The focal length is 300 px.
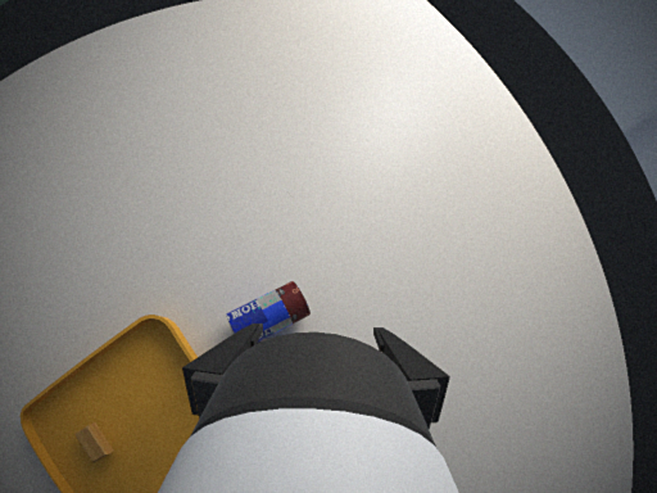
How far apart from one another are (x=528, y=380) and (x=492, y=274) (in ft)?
0.378

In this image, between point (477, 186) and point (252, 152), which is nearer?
point (252, 152)

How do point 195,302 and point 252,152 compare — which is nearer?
point 195,302

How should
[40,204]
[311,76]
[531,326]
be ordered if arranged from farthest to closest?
[311,76] → [531,326] → [40,204]

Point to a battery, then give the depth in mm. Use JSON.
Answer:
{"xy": [271, 311], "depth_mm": 181}

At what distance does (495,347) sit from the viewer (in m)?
0.231

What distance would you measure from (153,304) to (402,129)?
274mm

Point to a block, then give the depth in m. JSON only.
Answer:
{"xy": [94, 442], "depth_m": 0.133}

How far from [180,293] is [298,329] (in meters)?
0.089

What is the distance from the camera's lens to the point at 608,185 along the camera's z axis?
166.7 centimetres

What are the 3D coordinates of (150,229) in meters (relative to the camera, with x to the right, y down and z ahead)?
(-0.137, -0.013, 0.204)

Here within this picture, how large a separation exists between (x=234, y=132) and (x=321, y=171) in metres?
0.086

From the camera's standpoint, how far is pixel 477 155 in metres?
0.296

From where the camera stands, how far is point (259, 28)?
29.7 cm

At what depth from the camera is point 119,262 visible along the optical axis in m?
0.191

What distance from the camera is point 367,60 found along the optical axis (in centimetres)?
30.9

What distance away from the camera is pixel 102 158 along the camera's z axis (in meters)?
0.211

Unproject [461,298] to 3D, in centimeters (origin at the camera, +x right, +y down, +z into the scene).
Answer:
(11.4, 4.5, 23.8)

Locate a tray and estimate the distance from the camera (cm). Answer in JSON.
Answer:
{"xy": [122, 408], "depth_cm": 15.8}

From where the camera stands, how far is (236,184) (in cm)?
22.9
